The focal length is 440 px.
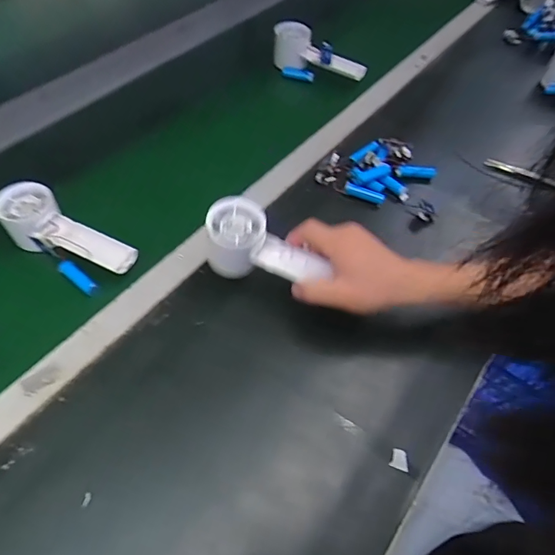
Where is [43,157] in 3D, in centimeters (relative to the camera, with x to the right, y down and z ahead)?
(-45.2, -23.1, 84.7)

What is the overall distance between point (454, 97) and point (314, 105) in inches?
9.73

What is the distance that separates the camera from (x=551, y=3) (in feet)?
2.915

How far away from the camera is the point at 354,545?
352 millimetres

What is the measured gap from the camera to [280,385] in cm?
42.8

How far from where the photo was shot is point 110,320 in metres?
0.453

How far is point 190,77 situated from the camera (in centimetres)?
74.5

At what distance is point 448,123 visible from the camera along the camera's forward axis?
31.41 inches

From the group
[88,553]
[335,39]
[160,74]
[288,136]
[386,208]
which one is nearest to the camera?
[88,553]

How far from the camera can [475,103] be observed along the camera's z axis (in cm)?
78.8

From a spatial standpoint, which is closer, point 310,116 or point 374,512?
point 374,512

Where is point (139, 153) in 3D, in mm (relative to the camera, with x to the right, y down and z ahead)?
(-276, -249, 880)

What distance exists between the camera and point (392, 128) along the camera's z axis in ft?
2.490

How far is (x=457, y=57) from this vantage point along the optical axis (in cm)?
82.0

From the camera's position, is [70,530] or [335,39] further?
[335,39]

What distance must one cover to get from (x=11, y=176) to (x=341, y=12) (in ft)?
2.845

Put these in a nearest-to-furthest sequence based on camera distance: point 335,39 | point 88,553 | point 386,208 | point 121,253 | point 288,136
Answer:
point 88,553 < point 121,253 < point 386,208 < point 288,136 < point 335,39

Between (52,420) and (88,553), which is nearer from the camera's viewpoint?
(88,553)

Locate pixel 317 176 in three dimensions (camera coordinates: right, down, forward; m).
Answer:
(0.053, -0.133, 0.580)

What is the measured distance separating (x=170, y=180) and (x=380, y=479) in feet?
2.407

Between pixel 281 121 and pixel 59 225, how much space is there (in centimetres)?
47.0

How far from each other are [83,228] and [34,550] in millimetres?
302

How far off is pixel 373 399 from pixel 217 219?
23.1 cm
